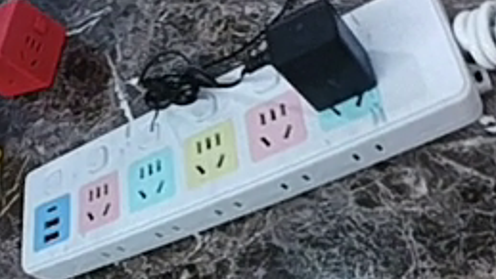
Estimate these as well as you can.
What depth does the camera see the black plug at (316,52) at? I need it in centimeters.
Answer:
28.7cm
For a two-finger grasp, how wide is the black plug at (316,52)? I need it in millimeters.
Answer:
37mm
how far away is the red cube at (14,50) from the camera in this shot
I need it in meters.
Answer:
0.514m
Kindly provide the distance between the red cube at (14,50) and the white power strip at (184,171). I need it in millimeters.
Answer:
220mm
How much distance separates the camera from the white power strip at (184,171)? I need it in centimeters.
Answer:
36.7cm
